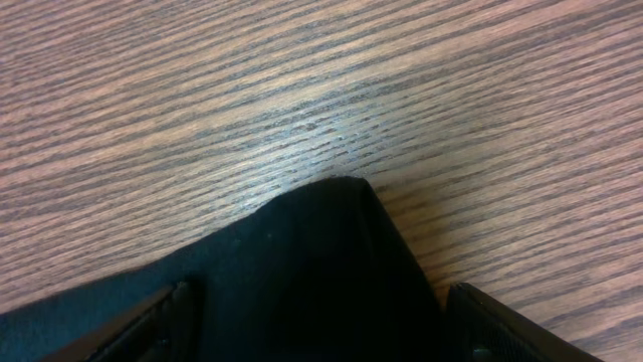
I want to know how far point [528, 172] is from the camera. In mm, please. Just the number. 101
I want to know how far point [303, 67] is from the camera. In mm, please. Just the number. 109
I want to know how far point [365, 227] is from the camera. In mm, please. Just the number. 103
